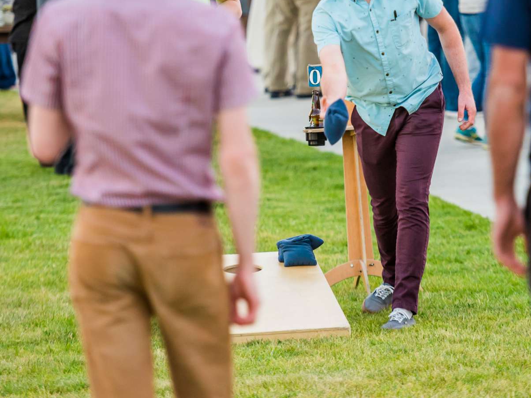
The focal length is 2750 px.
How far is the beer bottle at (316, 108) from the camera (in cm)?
1376.6
